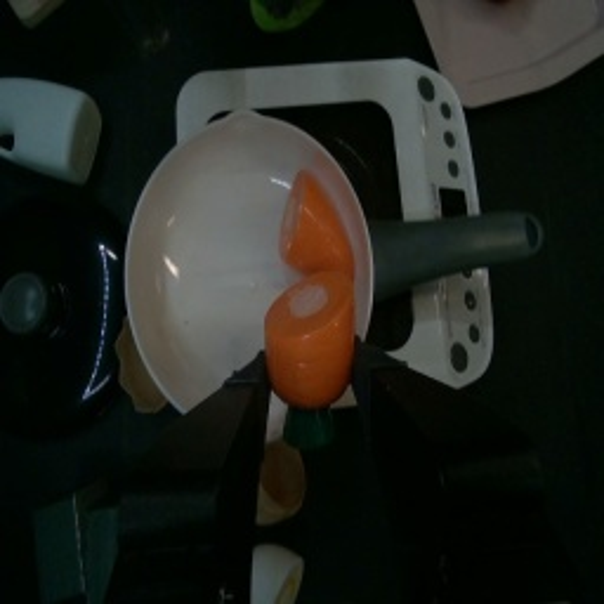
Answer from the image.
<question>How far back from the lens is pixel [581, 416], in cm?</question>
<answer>21.5cm</answer>
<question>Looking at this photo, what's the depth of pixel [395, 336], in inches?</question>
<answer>7.1in</answer>
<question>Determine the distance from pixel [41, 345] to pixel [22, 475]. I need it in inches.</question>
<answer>2.2in</answer>
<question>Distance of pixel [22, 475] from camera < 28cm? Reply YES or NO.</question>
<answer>YES</answer>
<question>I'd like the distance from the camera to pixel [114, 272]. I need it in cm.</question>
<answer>20.0cm</answer>
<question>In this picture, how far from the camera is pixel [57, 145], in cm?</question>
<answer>19.4cm</answer>
